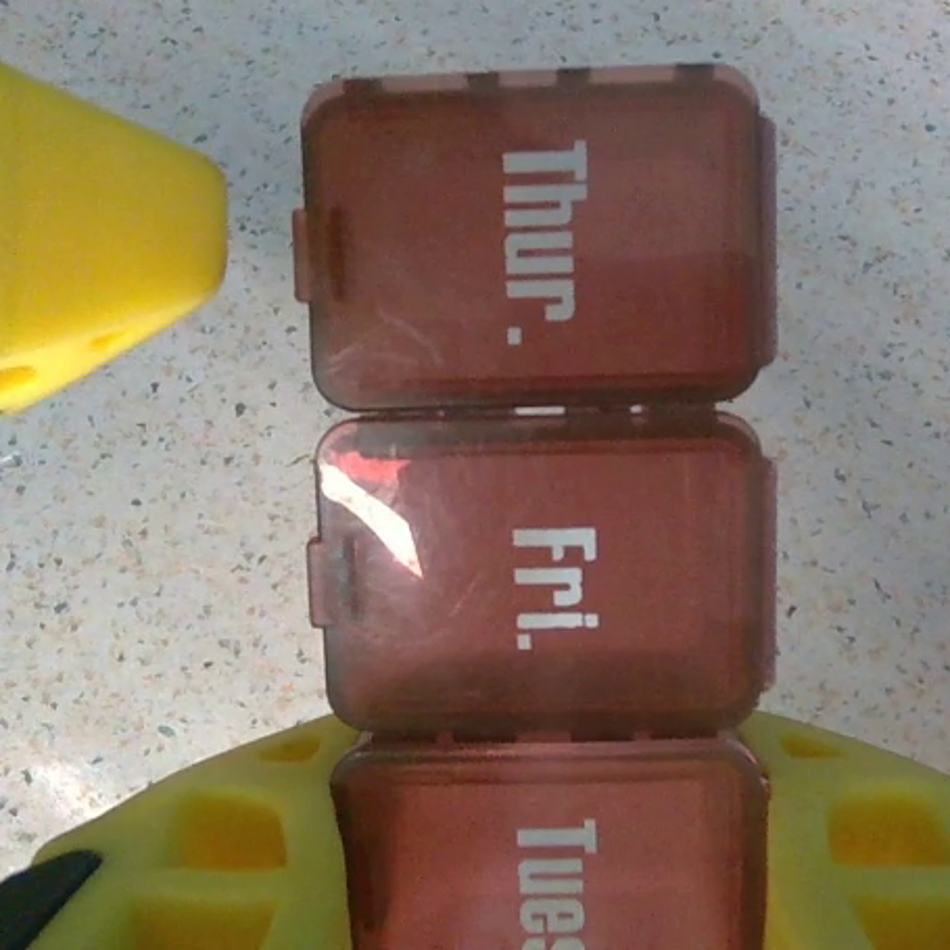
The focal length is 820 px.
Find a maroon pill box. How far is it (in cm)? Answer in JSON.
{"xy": [535, 846], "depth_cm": 7.0}
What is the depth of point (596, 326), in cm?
6.7
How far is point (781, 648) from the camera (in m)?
0.225
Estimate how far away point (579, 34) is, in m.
0.278
